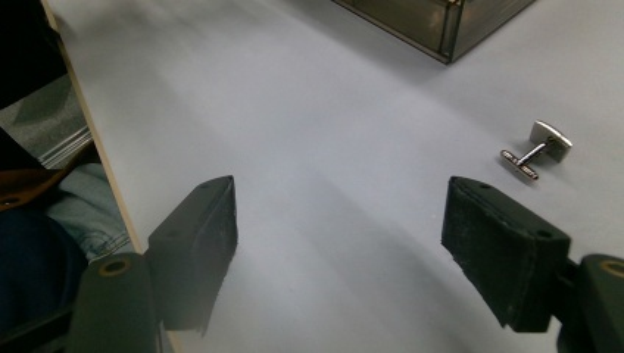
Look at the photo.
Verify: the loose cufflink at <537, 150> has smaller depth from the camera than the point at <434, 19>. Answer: Yes.
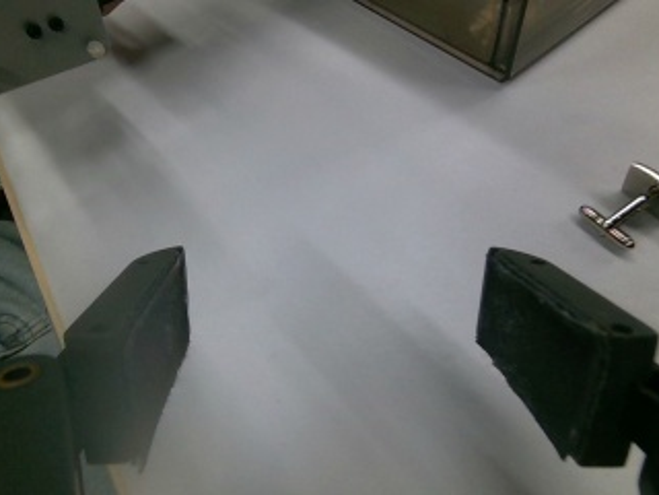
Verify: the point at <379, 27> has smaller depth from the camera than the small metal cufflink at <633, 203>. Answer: No.
